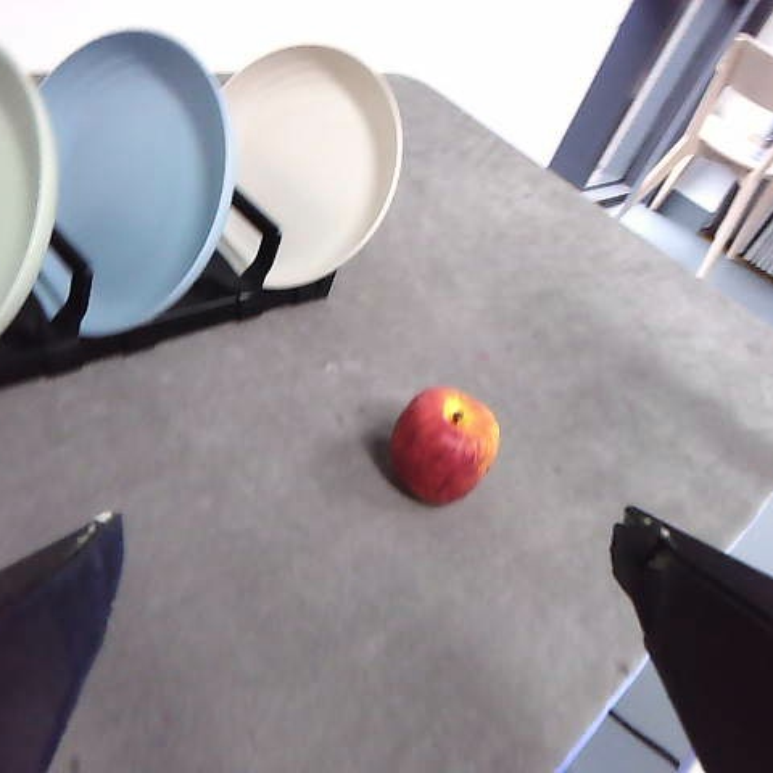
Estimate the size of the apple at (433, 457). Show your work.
Actual size ~ 7.7 cm
Edges: (411, 492), (473, 398)
Size in the image = sqrt((473 - 411)**2 + (492 - 398)**2) = 113 px
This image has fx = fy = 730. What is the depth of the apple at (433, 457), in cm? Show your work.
Depth = focal length * actual size / size in the image = 730 * 7.7 / 113 = 49.7 cm
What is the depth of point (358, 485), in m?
0.50
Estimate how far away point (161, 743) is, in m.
0.34
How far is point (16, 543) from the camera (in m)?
0.39
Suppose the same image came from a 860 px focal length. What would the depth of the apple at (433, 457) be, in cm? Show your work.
Depth = focal length * actual size / size in the image = 860 * 7.7 / 113 = 58.6 cm
